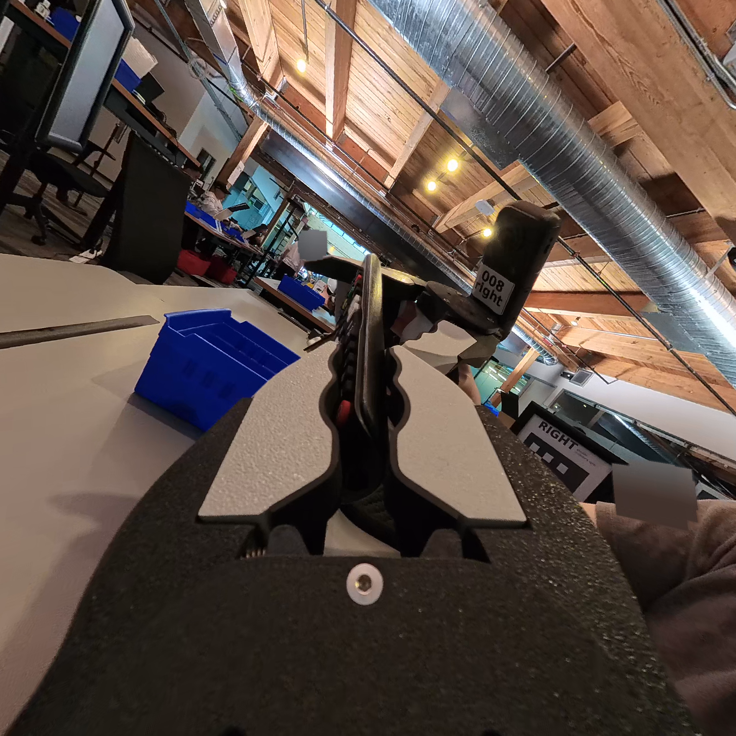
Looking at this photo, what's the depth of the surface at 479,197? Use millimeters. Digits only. 4192
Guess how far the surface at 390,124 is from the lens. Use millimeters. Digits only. 4524
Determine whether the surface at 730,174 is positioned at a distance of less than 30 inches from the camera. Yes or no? No
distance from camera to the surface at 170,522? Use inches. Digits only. 2.4
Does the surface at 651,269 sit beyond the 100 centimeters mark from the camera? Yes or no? Yes
